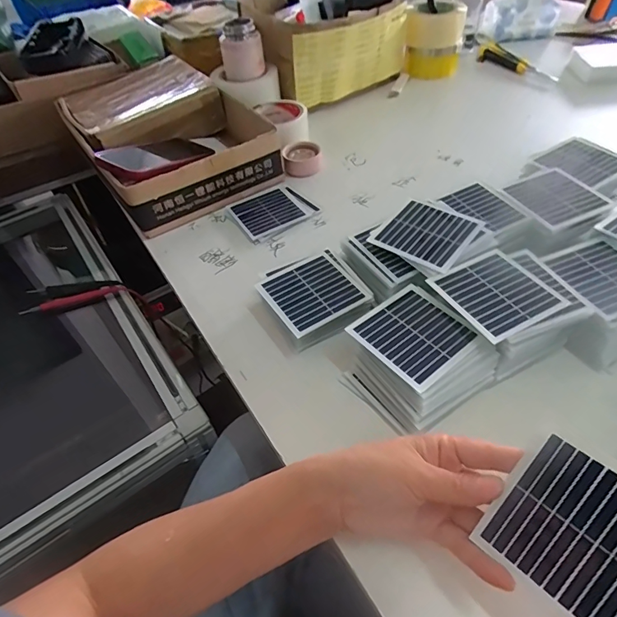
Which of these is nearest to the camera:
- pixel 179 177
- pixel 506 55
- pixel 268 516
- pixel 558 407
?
pixel 268 516

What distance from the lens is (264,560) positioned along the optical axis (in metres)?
0.304

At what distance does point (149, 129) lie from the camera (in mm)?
665

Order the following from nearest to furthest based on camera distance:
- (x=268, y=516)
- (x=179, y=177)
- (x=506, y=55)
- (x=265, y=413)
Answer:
(x=268, y=516)
(x=265, y=413)
(x=179, y=177)
(x=506, y=55)

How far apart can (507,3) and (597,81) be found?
308 mm

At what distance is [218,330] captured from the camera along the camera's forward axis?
47.7 centimetres

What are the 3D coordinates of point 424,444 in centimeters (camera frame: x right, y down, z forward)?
(8.1, 9.5, 30.0)

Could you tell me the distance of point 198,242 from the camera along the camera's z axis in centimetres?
56.6

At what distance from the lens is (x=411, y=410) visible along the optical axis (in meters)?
0.355

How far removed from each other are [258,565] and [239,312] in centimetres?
25.6

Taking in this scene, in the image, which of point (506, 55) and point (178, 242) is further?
point (506, 55)

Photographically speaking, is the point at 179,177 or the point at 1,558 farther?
the point at 179,177

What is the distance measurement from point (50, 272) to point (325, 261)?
741 mm

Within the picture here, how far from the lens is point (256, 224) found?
579mm

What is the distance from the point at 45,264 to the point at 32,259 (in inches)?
1.49

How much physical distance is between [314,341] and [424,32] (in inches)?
29.48

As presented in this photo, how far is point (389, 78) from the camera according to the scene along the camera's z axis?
88.6 cm

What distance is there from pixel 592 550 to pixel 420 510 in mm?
96

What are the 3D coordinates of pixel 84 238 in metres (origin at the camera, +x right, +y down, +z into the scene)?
(-0.451, -0.141, 0.865)

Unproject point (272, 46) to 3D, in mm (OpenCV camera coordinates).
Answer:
(-61, -446, 740)

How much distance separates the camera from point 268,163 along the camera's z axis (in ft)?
2.046

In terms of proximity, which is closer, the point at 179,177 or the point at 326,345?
the point at 326,345

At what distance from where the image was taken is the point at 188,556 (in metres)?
0.300
